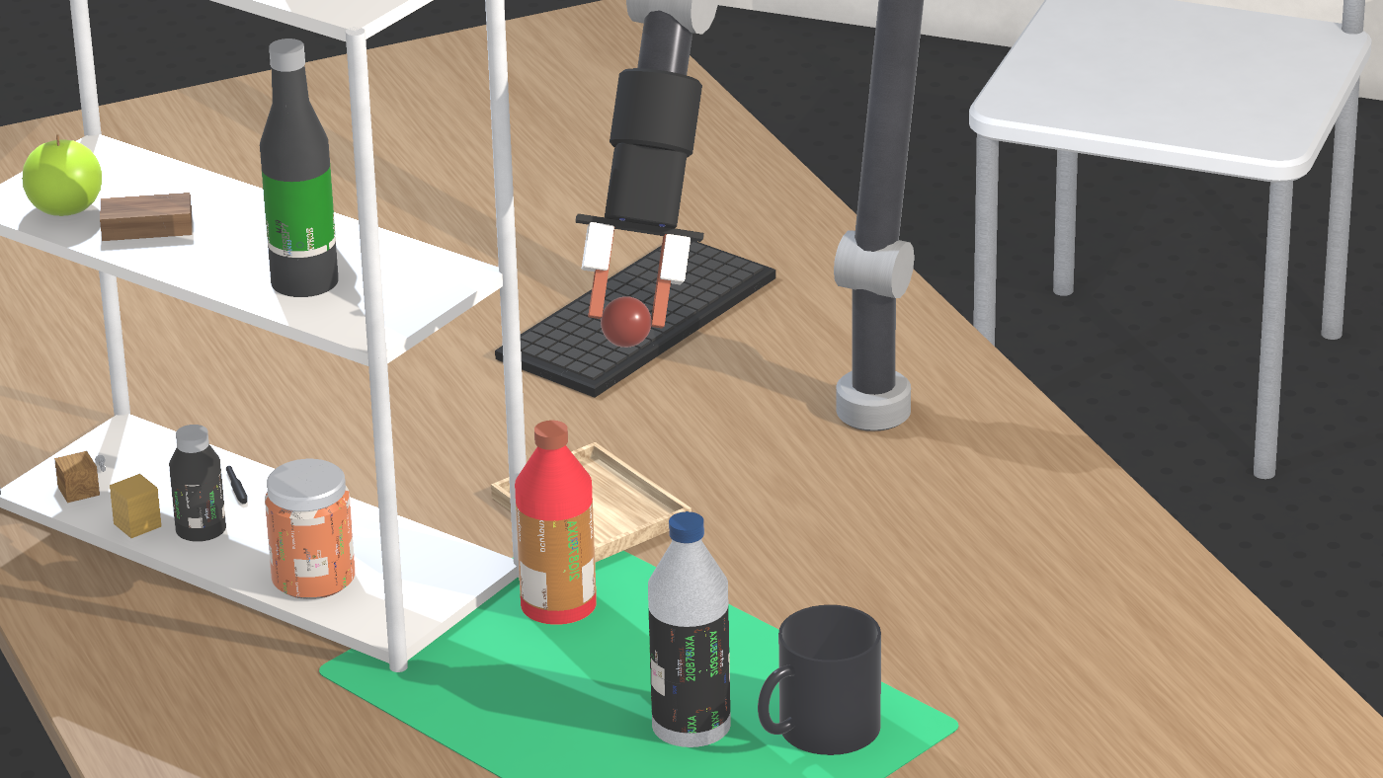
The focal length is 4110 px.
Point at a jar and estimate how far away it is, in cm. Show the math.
Pixel: (309, 529)
Edge pixels: (304, 459), (314, 598)
Size in pixels = √((314 - 304)² + (598 - 459)²) = 139 px
Real size ≈ 12.8 cm
Depth = focal length · real size / size in pixels = 4110 · 12.8 / 139 = 378.5 cm
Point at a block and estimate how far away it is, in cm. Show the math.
Pixel: (145, 216)
Edge pixels: (100, 219), (191, 213)
Size in pixels = √((191 - 100)² + (219 - 213)²) = 91 px
Real size ≈ 8.2 cm
Depth = focal length · real size / size in pixels = 4110 · 8.2 / 91 = 370.4 cm
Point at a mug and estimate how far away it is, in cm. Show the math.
Pixel: (826, 680)
Edge pixels: (819, 605), (819, 753)
Size in pixels = 753 - 605 = 148 px
Real size ≈ 13.1 cm
Depth = focal length · real size / size in pixels = 4110 · 13.1 / 148 = 363.8 cm
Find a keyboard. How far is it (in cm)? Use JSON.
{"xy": [691, 306], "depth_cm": 422.2}
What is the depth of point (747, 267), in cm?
429.2
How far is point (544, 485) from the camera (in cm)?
368.6
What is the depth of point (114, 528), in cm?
388.4
